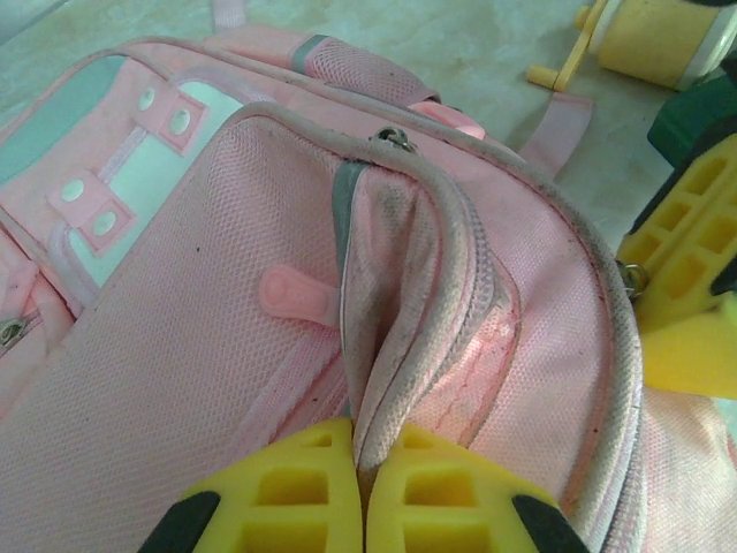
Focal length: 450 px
What's the straight distance from the point at <683, 93> over to the point at <472, 501> (centimeters)? Digits only.
29.3
Next: the point at <700, 388> or the point at <392, 396>, which is closer to the camera?
point at <392, 396>
What's the distance to the point at <555, 157> from the camera position (centimeters)? Digits only.
28.0
From where the camera is, is the point at <603, 20> the more distant one compared to the point at <472, 501>?
yes
Is the separation between the point at <683, 93> and the camera under 60 centimeters?
yes
Work out how far the point at <570, 30> is from the camera's viewpoint. (in centimeters) Digits only.
32.3
